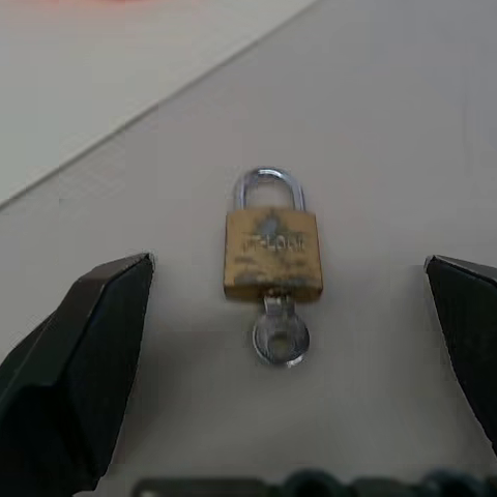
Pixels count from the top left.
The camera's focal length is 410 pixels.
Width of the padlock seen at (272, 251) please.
Approximately 22 millimetres

